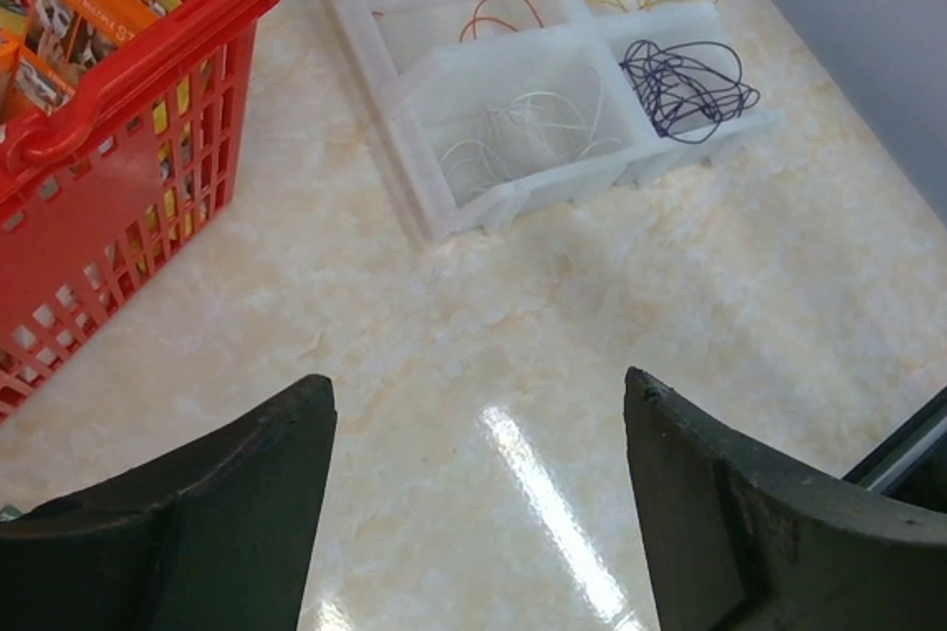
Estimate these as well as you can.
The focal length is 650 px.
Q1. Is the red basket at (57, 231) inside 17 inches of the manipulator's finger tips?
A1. Yes

